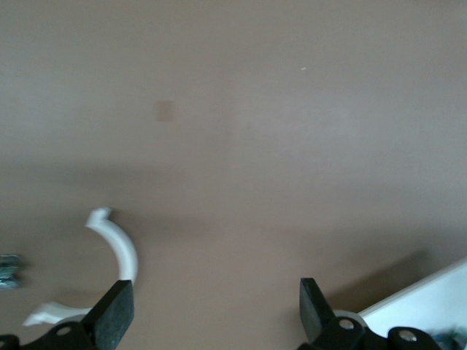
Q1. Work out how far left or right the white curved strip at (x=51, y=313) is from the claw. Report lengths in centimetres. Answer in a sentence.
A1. The lateral offset of the white curved strip at (x=51, y=313) from the gripper fingertips is 26.2 centimetres to the left.

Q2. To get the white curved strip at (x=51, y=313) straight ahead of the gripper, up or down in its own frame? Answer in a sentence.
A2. In the end effector's frame, the vertical direction toward the white curved strip at (x=51, y=313) is down.

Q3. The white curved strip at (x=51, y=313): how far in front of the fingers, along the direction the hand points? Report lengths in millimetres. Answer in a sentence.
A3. The axial distance from the jaws to the white curved strip at (x=51, y=313) is 236 millimetres.

